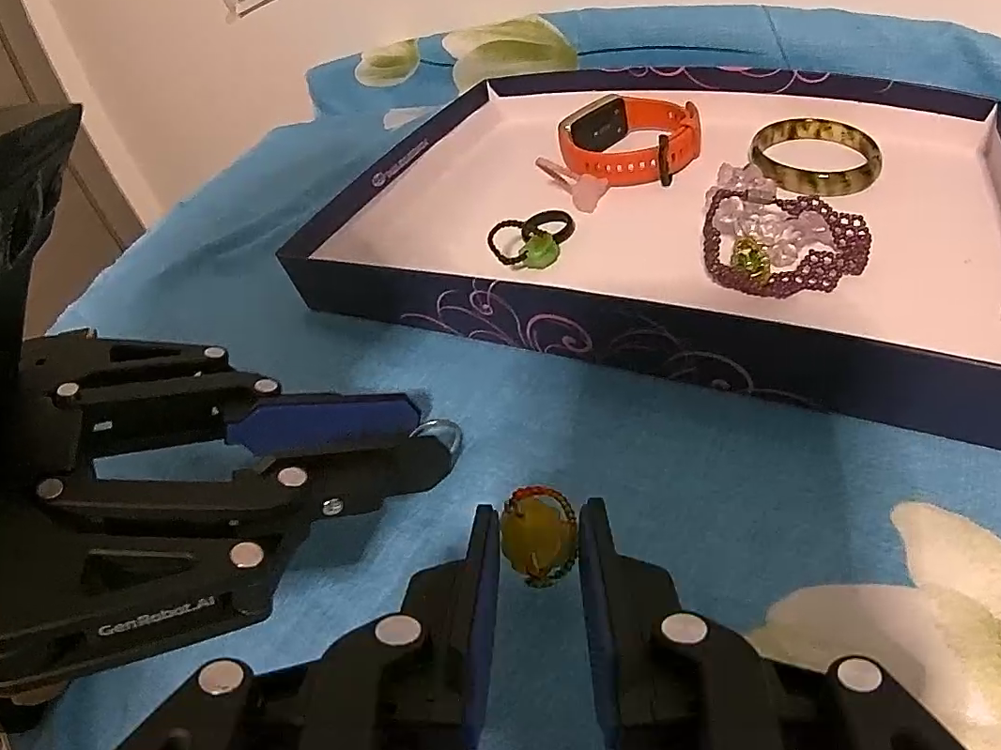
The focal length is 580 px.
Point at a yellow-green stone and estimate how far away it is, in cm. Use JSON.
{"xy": [537, 545], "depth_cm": 12.2}
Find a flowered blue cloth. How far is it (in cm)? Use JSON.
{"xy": [908, 482], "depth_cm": 12.5}
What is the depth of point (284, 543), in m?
0.116
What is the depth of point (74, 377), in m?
0.126
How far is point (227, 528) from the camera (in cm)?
11.1
